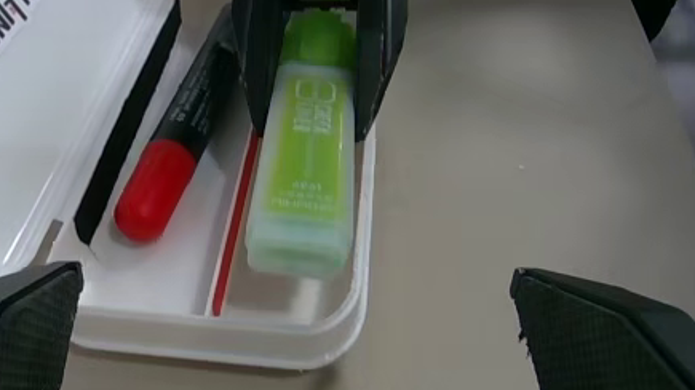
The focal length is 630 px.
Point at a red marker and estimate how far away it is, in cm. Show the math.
Pixel: (166, 165)
Edge pixels: (164, 115), (208, 138)
Span in pixels = √((208 − 164)² + (138 − 115)²) = 50 px
Physical span ≈ 1.8 cm
Distance from the camera = focal length × physical span / span in pixels = 630 × 1.8 / 50 = 22.7 cm
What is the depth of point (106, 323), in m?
0.171
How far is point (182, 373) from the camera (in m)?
0.178
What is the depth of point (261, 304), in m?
0.186
